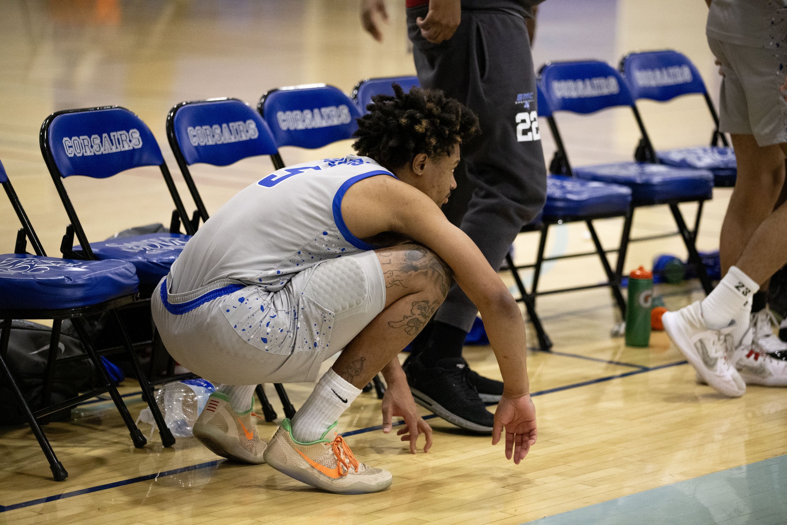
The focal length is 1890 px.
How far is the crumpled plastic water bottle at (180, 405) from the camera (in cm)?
594.5
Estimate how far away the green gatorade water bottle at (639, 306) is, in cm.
767.2
